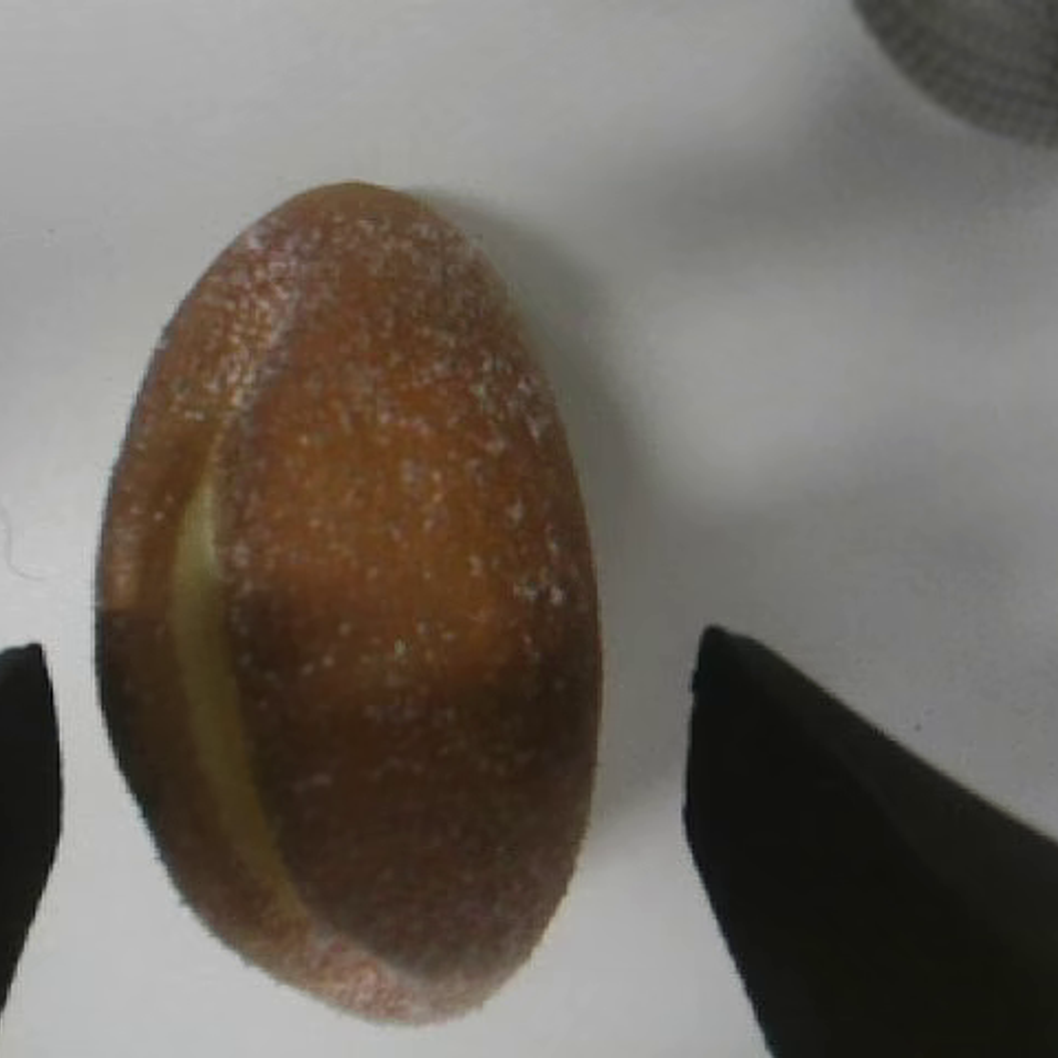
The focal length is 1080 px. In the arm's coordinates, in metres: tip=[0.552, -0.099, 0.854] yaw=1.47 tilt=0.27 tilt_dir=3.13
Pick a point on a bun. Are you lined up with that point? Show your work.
Bun: at (358, 598)
Where the gripper would land: (371, 715)
Gap right in the image ≈ -0.001 m
Gap up in the image ≈ 0.015 m
Image right, in the arm's axes = (cos(yaw), sin(yaw)) = (cos(1.47), sin(1.47)) = (0.101, 0.995)
Image up, in the arm's axes = (-sin(yaw), cos(yaw)) = (-0.995, 0.101)
Move = gap right · image right + gap up · image up = -0.001 · (0.101, 0.995) + 0.015 · (-0.995, 0.101) = (-0.015, 0.001) m
Goal = tip + move = (0.552, -0.099) + (-0.015, 0.001) = (0.537, -0.098) m
Distance to move = √((-0.015)² + 0.001²) = 0.015 m
Lined up (within 0.02 m)? 0.015 < 0.02, so yes
